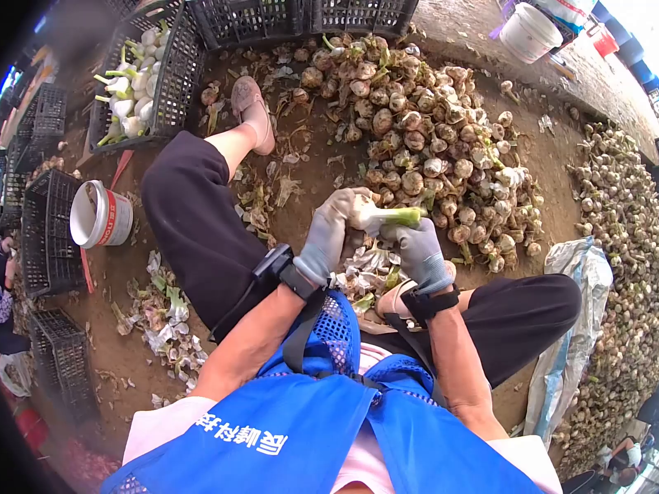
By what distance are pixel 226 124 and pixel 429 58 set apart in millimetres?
693

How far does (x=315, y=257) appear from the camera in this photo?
332 millimetres

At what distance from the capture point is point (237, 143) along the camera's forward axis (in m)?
0.471

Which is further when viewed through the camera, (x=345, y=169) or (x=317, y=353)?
(x=345, y=169)

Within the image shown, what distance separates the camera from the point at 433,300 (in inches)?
12.82

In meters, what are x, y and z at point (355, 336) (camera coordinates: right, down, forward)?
(0.032, 0.116, 0.315)

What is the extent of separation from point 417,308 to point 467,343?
0.094 metres

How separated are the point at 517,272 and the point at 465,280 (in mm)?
224

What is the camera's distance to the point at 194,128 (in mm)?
644

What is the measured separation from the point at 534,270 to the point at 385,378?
0.725 m

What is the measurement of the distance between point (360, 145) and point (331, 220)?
418mm

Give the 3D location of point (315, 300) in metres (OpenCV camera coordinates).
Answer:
(-0.022, 0.079, 0.373)

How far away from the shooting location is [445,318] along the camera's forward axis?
30.9 centimetres

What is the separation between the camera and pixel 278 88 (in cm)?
62.5

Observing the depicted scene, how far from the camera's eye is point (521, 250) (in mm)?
662

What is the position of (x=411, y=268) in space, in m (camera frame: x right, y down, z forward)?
(0.114, 0.030, 0.342)

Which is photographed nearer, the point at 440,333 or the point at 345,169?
the point at 440,333

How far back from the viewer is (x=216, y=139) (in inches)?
16.44

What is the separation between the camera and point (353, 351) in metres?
0.302

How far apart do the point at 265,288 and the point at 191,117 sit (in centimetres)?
62.6
